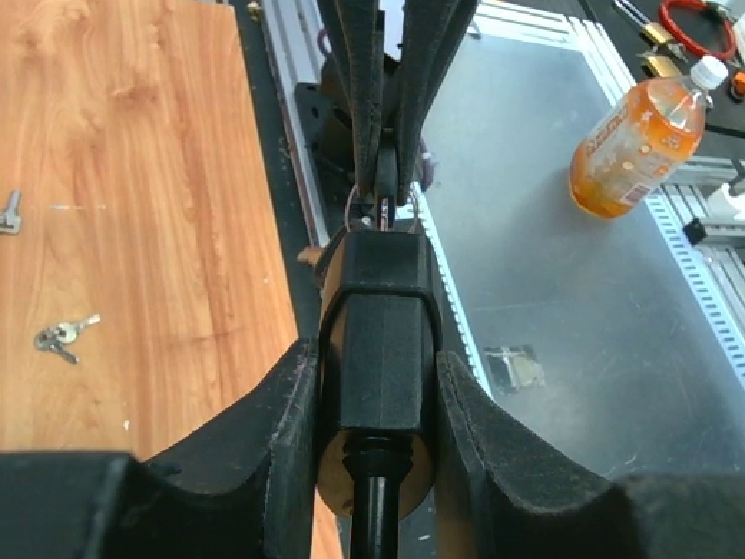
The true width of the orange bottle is 90 mm.
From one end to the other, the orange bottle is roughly 207 mm.
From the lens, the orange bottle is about 652 mm away.
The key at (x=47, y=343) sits 438 mm from the camera.
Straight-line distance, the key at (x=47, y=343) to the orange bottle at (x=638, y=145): 583 mm.
